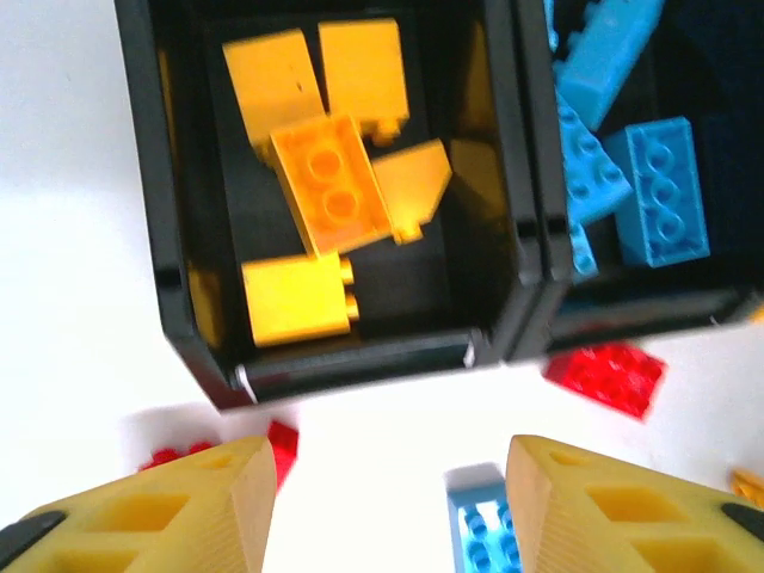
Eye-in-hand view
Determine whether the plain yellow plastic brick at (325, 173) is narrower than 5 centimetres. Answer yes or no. Yes.
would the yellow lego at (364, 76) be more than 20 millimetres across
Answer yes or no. Yes.
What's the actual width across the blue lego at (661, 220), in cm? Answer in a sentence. The real width of the blue lego at (661, 220) is roughly 3.2 centimetres.
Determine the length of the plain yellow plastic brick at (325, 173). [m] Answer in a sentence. The estimate for the length of the plain yellow plastic brick at (325, 173) is 0.049 metres.
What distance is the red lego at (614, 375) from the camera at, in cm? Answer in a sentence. In this image, the depth of the red lego at (614, 375) is roughly 22.4 centimetres.
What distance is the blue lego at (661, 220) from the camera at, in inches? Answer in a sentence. From where the picture was taken, the blue lego at (661, 220) is about 8.6 inches away.
